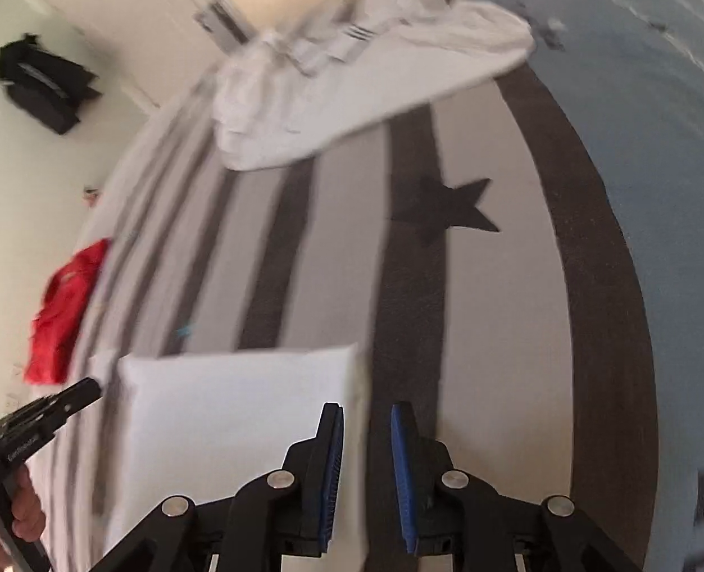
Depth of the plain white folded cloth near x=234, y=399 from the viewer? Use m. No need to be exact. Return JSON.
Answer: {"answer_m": 0.21}
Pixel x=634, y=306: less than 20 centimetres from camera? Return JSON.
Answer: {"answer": true}
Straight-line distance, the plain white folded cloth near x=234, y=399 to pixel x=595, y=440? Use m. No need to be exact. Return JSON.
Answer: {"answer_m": 0.21}
